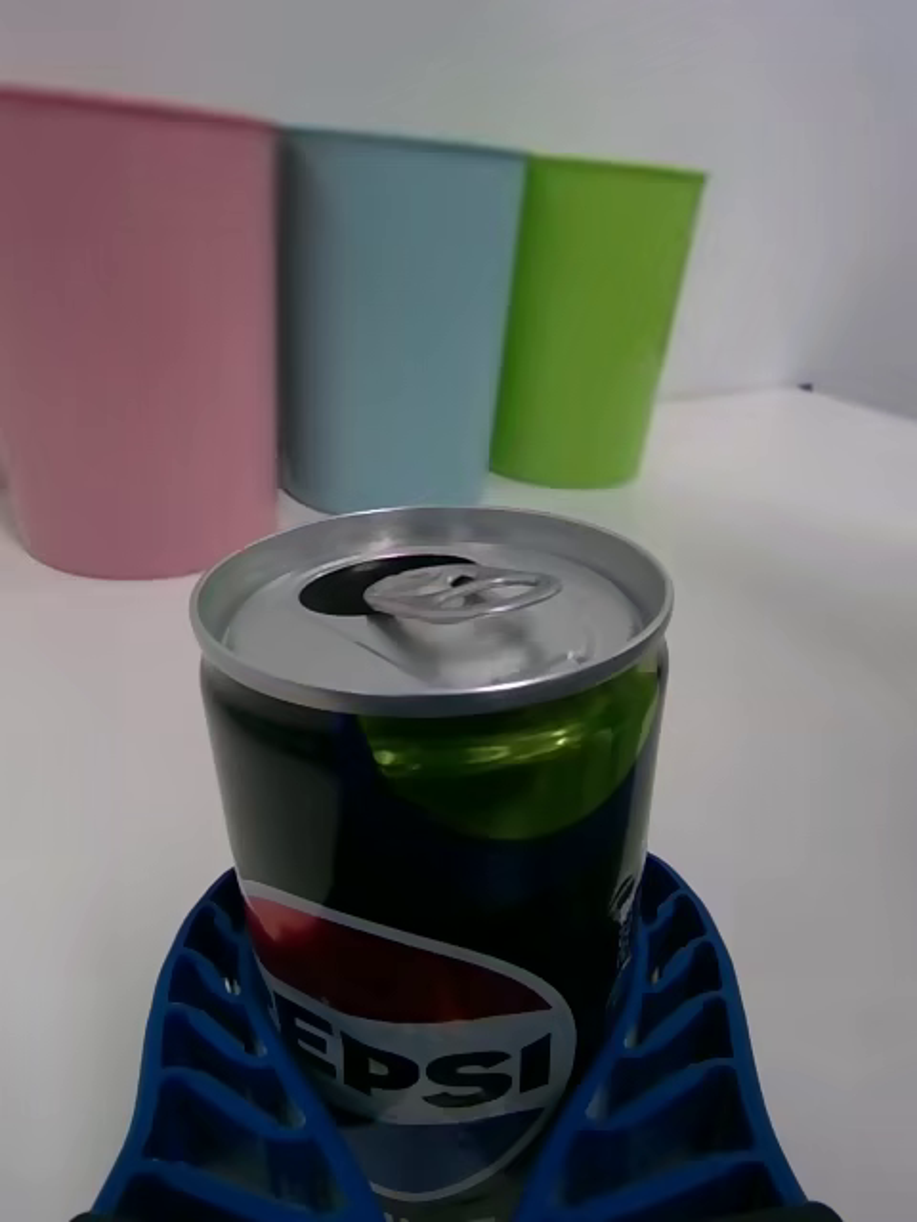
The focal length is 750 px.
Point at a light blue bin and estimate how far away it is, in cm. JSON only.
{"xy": [396, 291], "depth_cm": 42.9}
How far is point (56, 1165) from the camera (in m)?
0.171
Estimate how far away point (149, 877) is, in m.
0.242
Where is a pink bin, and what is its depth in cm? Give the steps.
Position in the image: (138, 287)
Edges: (138, 107), (138, 577)
Size in pixels = 577 - 107 = 470 px
Real size ≈ 21.9 cm
Distance = focal length * real size / size in pixels = 750 * 21.9 / 470 = 34.9 cm
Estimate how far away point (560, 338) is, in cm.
53.3
